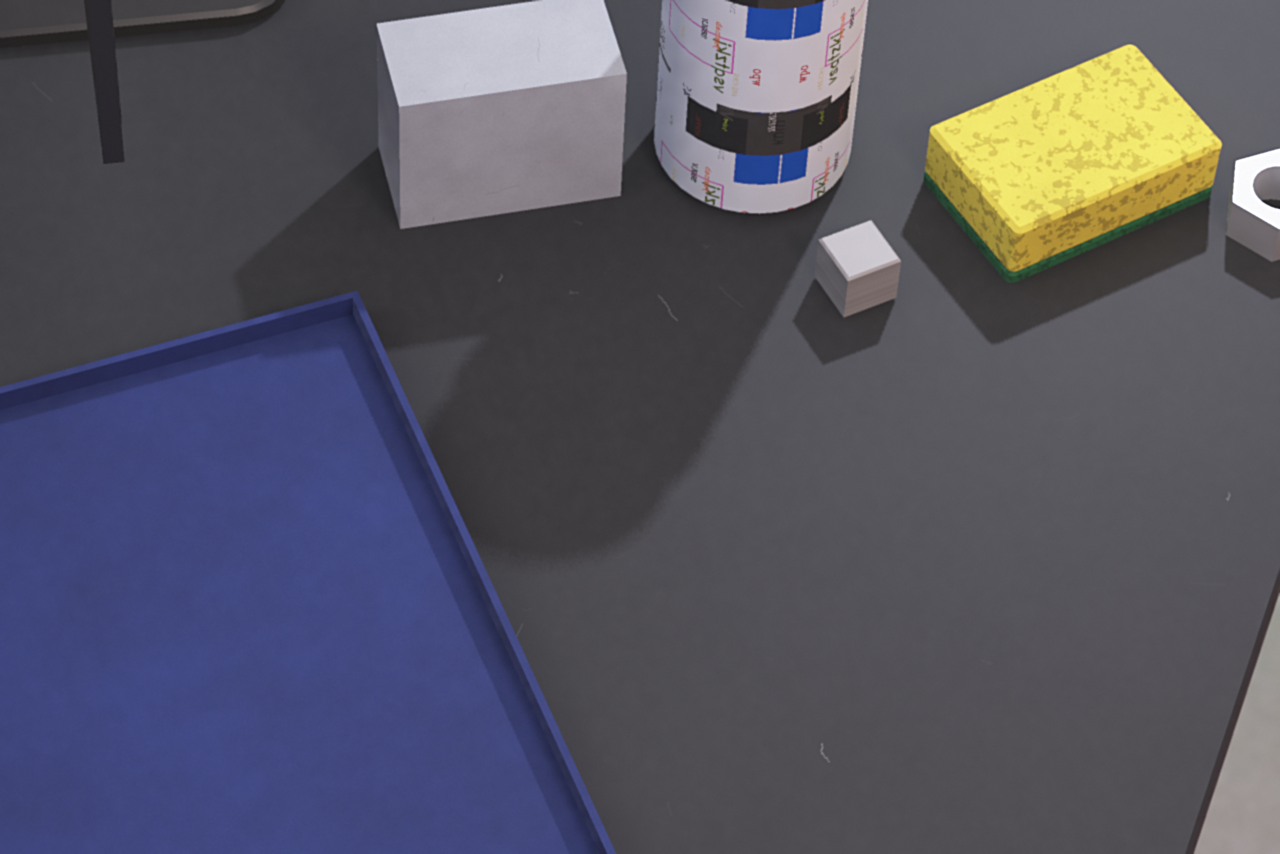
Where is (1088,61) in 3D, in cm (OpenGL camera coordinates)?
(18.3, 14.9, -169.1)

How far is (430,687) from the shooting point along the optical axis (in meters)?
1.52

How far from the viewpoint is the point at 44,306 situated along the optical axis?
162.8 centimetres

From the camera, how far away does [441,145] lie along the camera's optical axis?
1628 millimetres

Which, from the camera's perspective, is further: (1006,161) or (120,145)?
(1006,161)

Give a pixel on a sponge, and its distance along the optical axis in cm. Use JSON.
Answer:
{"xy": [1071, 163], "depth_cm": 165.3}

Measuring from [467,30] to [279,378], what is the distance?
0.16 metres

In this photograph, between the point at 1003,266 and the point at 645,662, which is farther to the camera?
the point at 1003,266

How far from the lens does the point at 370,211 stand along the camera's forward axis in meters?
1.67

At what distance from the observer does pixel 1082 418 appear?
161.3 cm

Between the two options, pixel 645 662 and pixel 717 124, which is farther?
pixel 717 124

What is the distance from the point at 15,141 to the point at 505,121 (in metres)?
0.21

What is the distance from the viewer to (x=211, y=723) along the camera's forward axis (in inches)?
59.20

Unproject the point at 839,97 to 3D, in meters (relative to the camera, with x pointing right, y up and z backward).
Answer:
(0.079, 0.130, -1.634)

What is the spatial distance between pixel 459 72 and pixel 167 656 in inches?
10.39

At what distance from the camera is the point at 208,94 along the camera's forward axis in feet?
5.59

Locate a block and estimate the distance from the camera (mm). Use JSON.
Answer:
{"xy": [500, 110], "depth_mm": 1621}

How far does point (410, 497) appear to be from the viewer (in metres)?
1.57

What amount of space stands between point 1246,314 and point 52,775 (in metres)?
0.51
